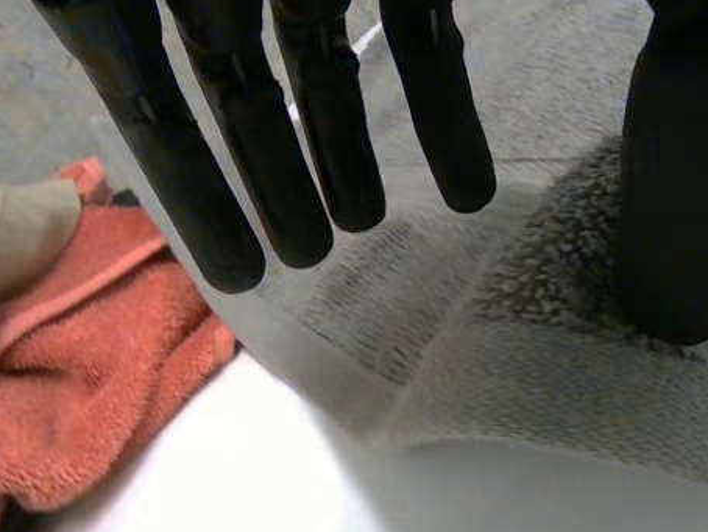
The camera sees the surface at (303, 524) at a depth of 162 mm.
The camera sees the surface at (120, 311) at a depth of 264 mm.
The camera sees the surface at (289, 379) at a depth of 206 mm.
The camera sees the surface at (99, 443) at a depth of 233 mm.
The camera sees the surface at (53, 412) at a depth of 241 mm.
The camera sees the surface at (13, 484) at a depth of 215 mm.
